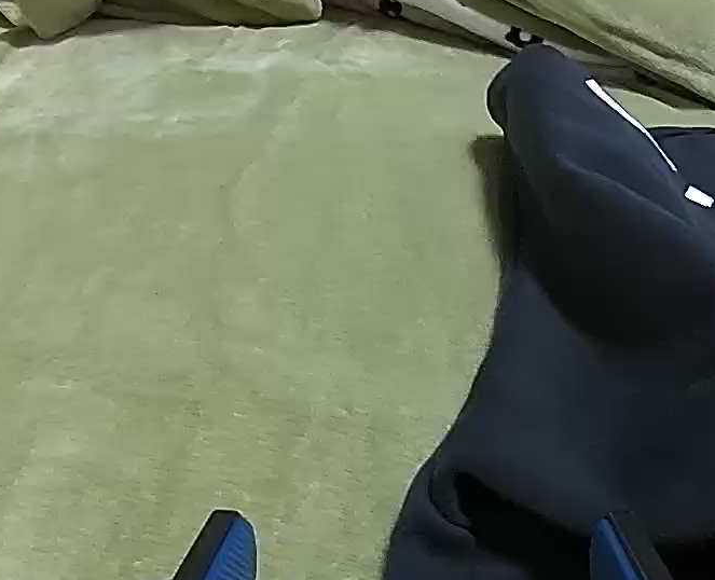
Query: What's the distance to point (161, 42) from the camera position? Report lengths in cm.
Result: 45.2 centimetres
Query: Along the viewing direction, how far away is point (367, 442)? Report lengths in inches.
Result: 7.0 inches
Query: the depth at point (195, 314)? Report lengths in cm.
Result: 21.5 centimetres
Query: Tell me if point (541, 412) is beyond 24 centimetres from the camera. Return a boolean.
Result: false
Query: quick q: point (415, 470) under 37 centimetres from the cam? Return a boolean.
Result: true
